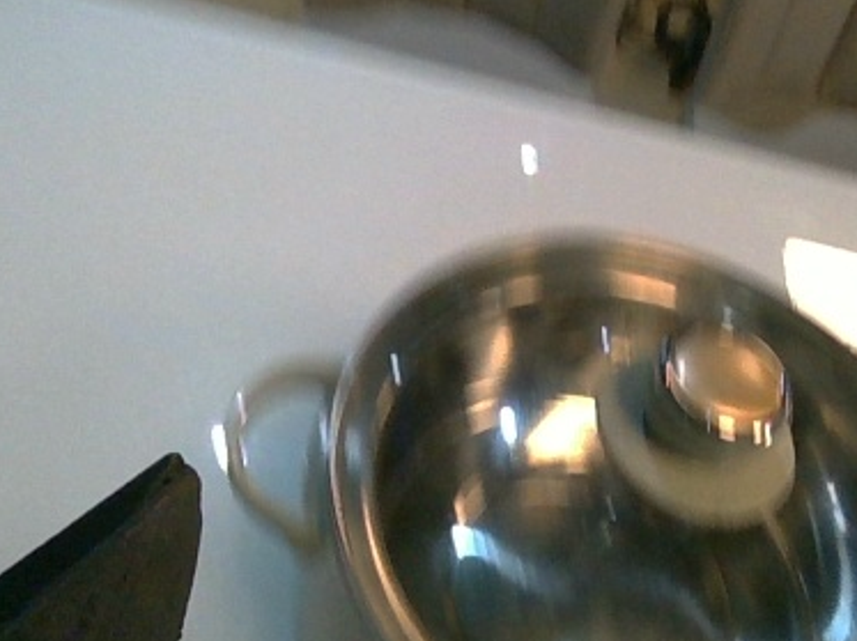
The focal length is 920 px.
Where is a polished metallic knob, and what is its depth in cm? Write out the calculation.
Location: (724, 375)
Opposite edges: (681, 334), (778, 431)
Size in pixels = √((778 - 681)² + (431 - 334)²) = 137 px
Actual size ≈ 4.3 cm
Depth = focal length · actual size / size in pixels = 920 · 4.3 / 137 = 28.9 cm
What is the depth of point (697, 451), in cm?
29.0
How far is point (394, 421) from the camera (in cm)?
32.8
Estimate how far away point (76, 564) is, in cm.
8.0
